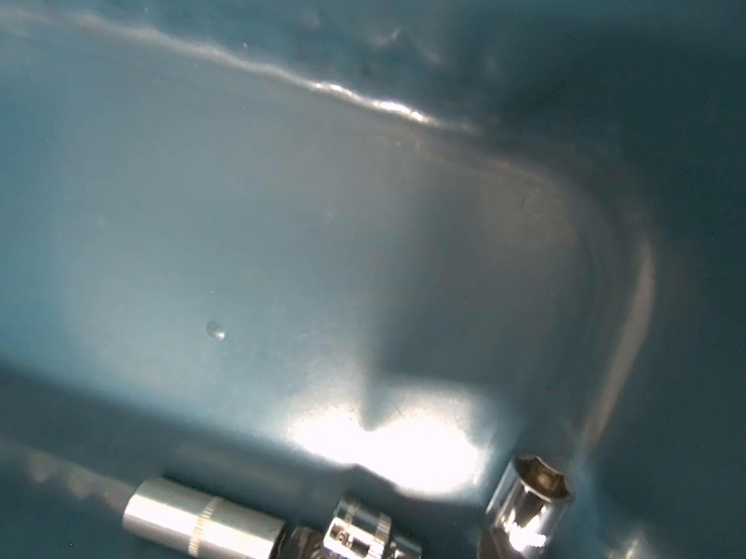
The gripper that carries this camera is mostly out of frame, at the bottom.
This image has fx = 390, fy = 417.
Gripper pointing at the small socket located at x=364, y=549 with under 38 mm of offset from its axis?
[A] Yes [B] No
[A] Yes
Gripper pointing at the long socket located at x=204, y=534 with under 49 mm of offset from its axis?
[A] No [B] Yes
[A] No
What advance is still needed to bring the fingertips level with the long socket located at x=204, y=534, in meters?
0.020 m
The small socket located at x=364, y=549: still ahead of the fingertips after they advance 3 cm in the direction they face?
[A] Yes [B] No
[B] No
